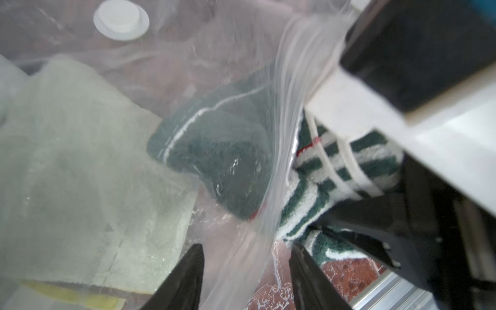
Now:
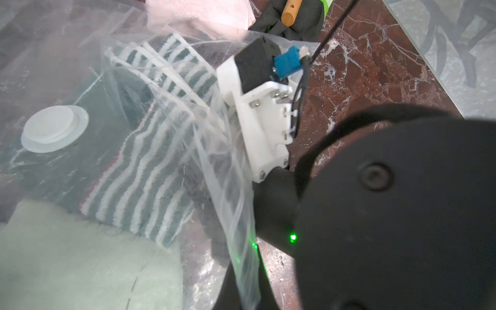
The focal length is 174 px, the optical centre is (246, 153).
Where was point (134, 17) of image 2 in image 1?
out of view
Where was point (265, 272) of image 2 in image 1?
moved
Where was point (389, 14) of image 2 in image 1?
out of view
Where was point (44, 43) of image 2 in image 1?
out of view
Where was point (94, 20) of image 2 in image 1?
out of view
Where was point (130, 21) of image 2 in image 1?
out of view
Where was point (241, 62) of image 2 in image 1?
moved
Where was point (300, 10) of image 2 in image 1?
out of view
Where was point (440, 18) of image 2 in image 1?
out of view
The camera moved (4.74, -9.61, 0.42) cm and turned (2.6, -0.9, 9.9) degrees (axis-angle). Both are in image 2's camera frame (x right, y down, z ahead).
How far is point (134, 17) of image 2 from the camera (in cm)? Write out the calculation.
Match in image 1: out of view, so can't triangulate
Depth ~ 24.9 cm
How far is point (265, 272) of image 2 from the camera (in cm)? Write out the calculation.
Match in image 1: it moved, so can't triangulate
Depth ~ 7.3 cm
